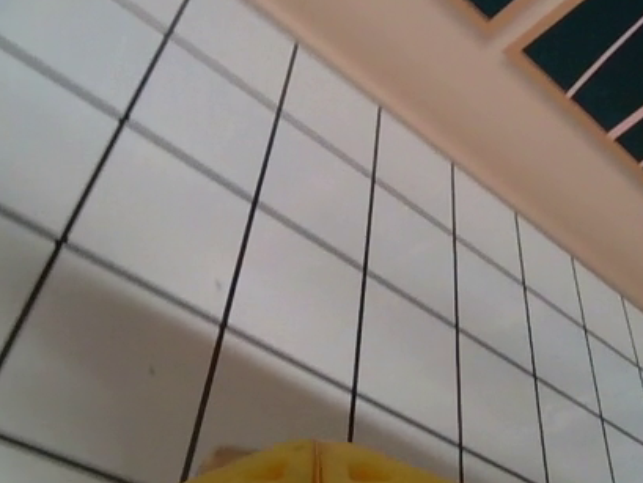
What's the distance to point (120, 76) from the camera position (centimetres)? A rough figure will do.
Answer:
39 cm.
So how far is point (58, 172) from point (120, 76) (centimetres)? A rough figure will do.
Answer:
9 cm.
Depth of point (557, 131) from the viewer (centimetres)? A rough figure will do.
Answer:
64 cm.
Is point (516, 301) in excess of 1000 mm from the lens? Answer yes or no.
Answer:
No.
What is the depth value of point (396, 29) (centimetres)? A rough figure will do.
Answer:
57 cm.
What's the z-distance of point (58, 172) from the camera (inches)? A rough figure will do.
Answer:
13 in.
